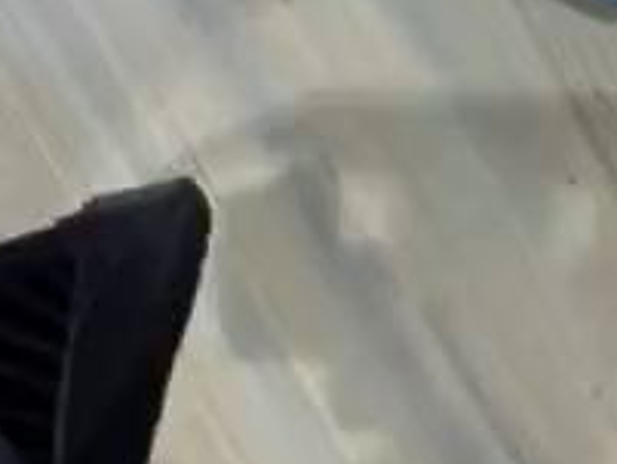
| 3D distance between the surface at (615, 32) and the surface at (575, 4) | 1.9 centimetres. |
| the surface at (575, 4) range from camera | 42.5 centimetres. |
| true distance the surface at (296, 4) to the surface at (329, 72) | 2.9 centimetres. |
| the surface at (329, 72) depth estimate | 43.5 centimetres. |
